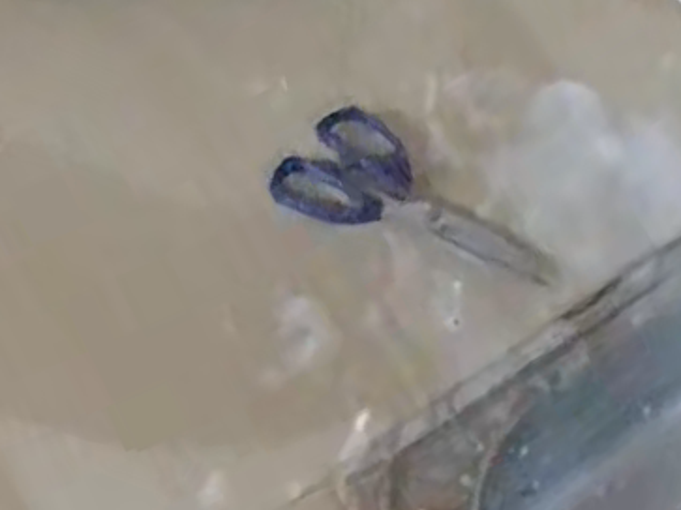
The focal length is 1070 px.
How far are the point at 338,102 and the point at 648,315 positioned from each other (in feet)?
0.826

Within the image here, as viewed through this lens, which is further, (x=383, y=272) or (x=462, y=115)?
(x=462, y=115)

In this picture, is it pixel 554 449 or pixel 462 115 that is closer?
pixel 554 449

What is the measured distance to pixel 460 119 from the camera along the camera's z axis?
727 millimetres

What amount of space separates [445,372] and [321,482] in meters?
0.096

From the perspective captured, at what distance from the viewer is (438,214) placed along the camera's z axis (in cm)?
67.8

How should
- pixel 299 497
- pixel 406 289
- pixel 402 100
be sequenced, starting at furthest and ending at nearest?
1. pixel 402 100
2. pixel 406 289
3. pixel 299 497

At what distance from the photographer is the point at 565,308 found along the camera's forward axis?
633 mm

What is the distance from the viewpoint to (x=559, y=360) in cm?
62.2

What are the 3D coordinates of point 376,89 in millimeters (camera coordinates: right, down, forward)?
(25, -113, 732)

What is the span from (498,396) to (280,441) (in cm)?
12.7

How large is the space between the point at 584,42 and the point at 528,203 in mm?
171

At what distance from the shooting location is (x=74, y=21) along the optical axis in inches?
35.63

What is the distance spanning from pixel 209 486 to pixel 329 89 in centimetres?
28.5

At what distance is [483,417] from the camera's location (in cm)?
60.4

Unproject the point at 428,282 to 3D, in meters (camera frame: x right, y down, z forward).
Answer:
(0.054, 0.017, 0.653)

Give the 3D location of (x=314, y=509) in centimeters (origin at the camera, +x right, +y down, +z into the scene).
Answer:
(-1.4, 14.0, 58.5)

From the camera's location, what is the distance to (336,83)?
73.5 centimetres

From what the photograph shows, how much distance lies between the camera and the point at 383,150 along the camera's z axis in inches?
27.80

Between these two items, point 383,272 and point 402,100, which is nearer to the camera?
point 383,272

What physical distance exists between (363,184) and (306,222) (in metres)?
0.045

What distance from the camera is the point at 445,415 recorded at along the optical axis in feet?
1.989

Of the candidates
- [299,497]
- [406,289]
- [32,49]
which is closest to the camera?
[299,497]
